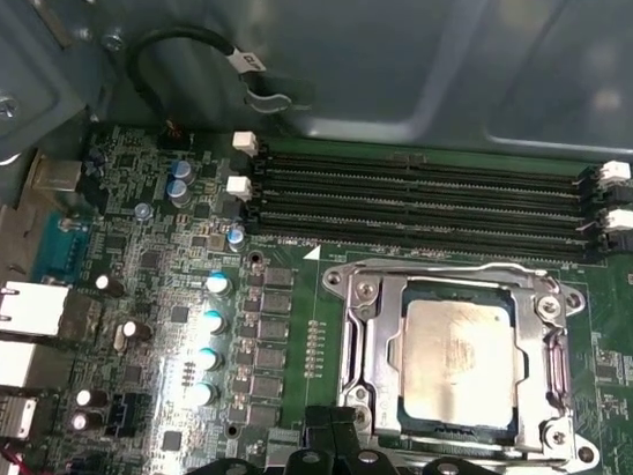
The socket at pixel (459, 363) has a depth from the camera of 17 centimetres.
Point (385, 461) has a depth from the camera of 11 centimetres.
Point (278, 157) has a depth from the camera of 20 centimetres.
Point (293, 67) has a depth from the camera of 17 centimetres.
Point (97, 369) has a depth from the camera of 17 centimetres.
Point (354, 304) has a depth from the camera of 17 centimetres.
